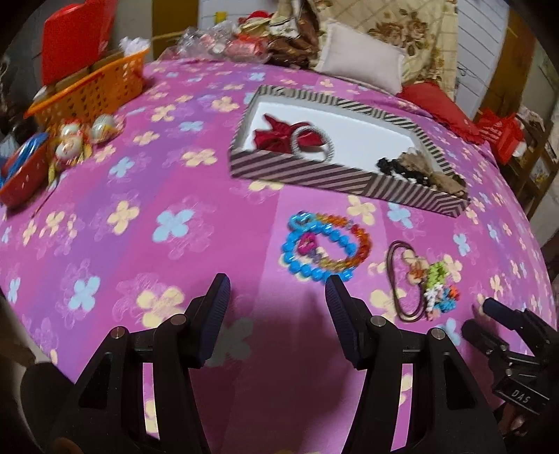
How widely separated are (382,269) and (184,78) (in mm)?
620

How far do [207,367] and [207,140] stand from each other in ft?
0.85

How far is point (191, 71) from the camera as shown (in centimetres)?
48.7

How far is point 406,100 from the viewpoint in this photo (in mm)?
651

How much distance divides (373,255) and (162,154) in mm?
270

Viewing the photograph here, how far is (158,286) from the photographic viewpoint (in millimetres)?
145

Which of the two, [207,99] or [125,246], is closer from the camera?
[125,246]

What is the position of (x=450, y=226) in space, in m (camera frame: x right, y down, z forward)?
(0.242, -0.003, 0.227)

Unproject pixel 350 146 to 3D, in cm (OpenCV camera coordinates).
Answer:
(11.0, -12.3, 29.1)

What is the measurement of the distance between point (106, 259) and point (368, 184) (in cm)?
27.1

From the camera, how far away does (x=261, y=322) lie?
14.1cm

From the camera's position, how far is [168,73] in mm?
452

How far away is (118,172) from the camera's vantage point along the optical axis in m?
0.21

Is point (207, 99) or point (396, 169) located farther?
point (207, 99)

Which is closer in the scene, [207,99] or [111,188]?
[111,188]

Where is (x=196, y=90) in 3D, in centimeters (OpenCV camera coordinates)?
(-17.7, -30.5, 38.3)

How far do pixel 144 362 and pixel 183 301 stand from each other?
8.1 cm

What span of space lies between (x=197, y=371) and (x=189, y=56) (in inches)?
36.43

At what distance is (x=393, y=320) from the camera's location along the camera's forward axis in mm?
149

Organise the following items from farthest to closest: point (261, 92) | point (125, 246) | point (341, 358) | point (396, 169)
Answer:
point (261, 92) > point (396, 169) > point (125, 246) > point (341, 358)

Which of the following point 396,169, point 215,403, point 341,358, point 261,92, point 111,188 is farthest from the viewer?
point 261,92

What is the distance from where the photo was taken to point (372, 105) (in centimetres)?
44.0

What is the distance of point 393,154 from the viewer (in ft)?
0.99
